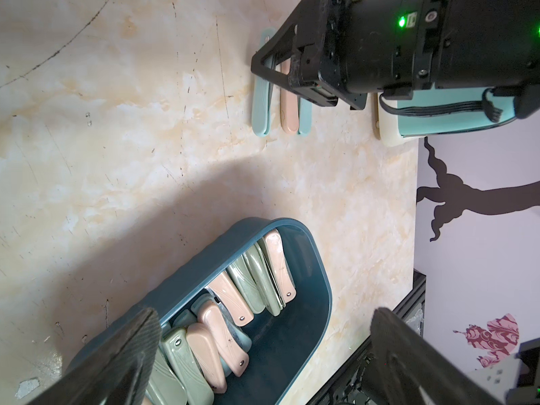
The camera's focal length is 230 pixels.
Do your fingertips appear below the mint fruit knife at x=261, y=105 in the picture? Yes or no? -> yes
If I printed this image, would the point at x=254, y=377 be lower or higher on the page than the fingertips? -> lower
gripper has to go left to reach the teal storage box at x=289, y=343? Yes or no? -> no
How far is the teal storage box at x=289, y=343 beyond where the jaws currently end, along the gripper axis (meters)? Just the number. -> 0.105
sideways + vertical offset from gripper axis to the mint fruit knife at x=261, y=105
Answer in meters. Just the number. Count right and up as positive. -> (0.001, 0.061)
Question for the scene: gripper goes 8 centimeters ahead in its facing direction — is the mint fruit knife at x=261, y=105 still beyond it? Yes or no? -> yes
